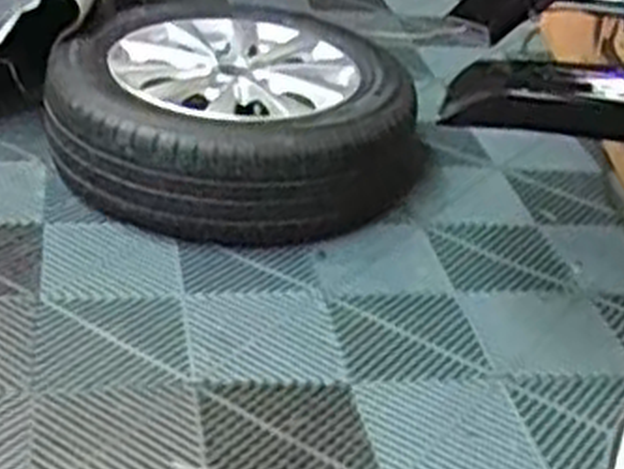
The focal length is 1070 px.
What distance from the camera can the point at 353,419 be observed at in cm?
128.1

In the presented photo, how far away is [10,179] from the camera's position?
1784 mm

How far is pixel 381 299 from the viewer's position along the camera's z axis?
1515mm

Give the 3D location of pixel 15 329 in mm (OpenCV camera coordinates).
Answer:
(-386, 124, 1381)

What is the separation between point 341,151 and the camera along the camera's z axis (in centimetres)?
158.2

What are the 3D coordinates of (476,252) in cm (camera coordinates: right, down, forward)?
(25.4, 2.8, 167.5)

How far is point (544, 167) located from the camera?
1915 mm

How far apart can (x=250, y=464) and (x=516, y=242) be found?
0.70 metres

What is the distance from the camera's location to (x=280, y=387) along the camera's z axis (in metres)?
1.32

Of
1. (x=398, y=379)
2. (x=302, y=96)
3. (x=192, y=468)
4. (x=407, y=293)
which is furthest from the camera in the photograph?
(x=302, y=96)

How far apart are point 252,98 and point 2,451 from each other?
73.3 centimetres

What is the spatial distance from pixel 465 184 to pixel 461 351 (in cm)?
49.7

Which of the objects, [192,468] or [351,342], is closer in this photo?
[192,468]

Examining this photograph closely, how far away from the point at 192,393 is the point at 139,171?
1.246ft

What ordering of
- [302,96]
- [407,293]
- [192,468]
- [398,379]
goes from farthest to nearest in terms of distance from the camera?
[302,96] > [407,293] > [398,379] > [192,468]

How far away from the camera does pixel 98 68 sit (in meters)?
1.84

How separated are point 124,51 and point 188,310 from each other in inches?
20.51

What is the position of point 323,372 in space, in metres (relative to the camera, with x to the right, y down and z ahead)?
(0.014, 0.175, 1.366)

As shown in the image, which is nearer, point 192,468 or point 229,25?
point 192,468

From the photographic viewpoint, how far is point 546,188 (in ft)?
6.11

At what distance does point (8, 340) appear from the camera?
1.36 metres

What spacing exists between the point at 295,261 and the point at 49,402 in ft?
1.50

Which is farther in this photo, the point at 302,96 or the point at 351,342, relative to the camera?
the point at 302,96
